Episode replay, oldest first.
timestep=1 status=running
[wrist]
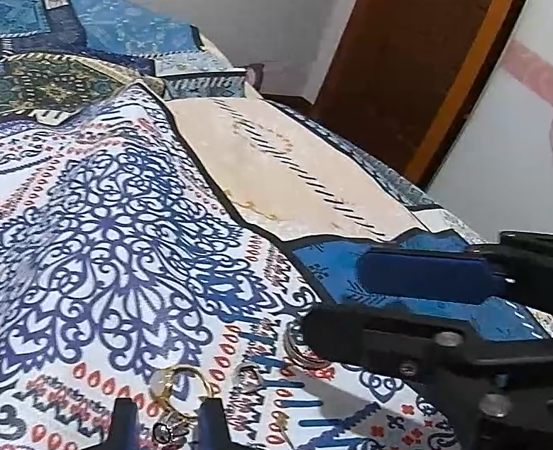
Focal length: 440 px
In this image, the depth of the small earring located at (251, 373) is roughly 139 millimetres.
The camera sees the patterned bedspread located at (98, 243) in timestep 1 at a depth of 152 millimetres.
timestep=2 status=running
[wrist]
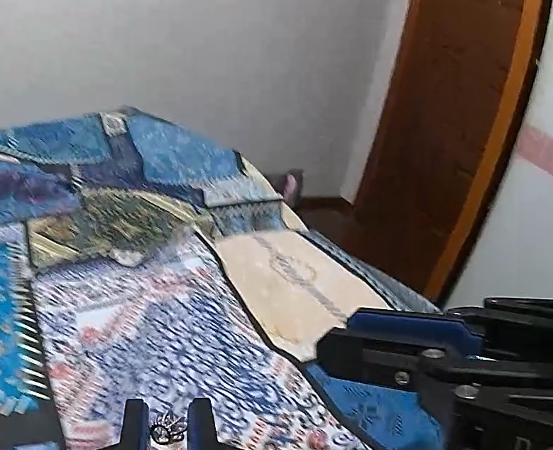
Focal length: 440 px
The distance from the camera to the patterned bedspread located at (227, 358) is 267 millimetres.
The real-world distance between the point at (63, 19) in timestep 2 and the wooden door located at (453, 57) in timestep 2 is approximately 1645 millimetres.
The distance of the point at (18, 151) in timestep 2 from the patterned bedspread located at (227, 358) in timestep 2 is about 595 millimetres.
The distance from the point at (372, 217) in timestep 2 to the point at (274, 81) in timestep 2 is 919 millimetres.
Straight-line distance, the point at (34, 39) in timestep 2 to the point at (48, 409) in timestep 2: 1357 millimetres.
